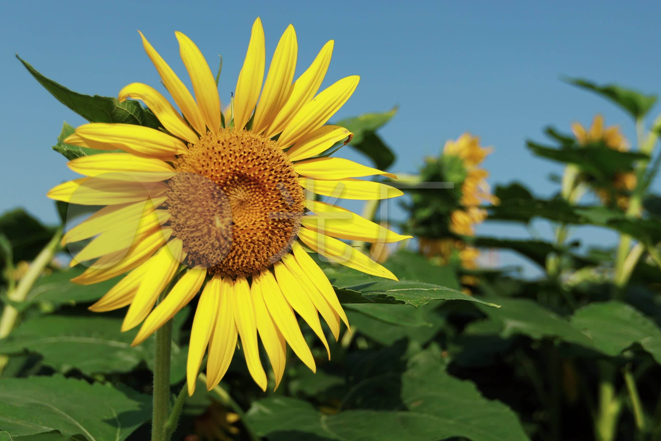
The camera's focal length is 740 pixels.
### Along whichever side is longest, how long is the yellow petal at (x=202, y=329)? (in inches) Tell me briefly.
Looks like 2.7 inches.

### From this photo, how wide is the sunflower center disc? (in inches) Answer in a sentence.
It's about 3.2 inches across.

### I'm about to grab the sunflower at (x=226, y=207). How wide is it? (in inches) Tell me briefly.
Somewhere near 8.2 inches.

